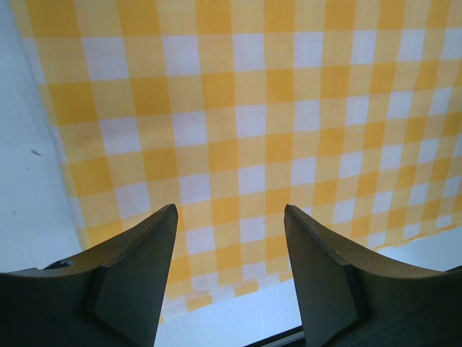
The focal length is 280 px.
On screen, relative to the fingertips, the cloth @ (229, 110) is higher.
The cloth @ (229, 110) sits 10.0 centimeters from the gripper's fingertips.
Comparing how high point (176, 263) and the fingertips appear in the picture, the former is lower.
